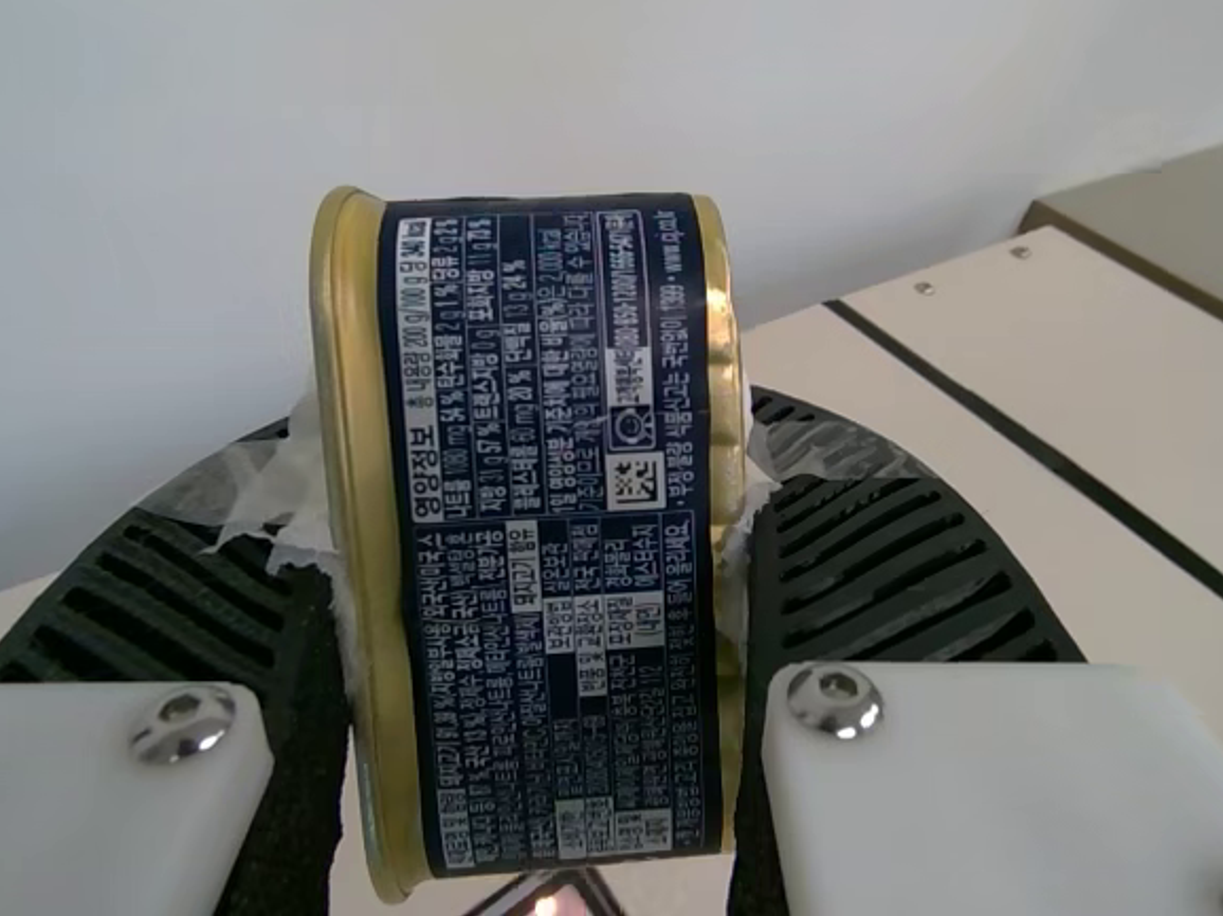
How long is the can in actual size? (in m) 0.082 m
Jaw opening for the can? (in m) 0.046 m
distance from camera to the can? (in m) 0.096 m
